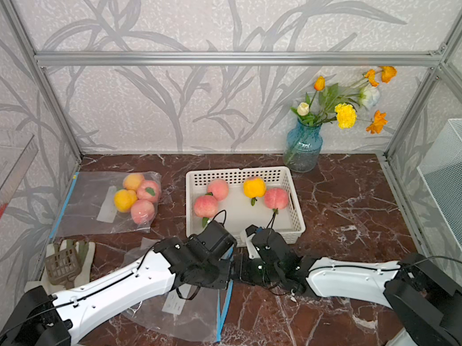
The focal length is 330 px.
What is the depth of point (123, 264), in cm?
94.7
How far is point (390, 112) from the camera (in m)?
1.142
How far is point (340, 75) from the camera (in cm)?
103.7
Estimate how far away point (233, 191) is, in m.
1.113
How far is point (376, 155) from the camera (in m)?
1.246
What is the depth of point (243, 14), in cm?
89.2
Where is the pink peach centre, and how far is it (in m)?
(204, 206), 1.000 m
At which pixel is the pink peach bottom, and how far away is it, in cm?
(148, 189), 104.4 cm
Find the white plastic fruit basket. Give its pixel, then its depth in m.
(238, 199), 1.103 m
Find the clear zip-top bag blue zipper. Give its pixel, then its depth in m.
(97, 202), 1.087 m
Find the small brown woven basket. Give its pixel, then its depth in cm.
(63, 268), 91.7 cm
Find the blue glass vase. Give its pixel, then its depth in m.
(303, 143), 1.109 m
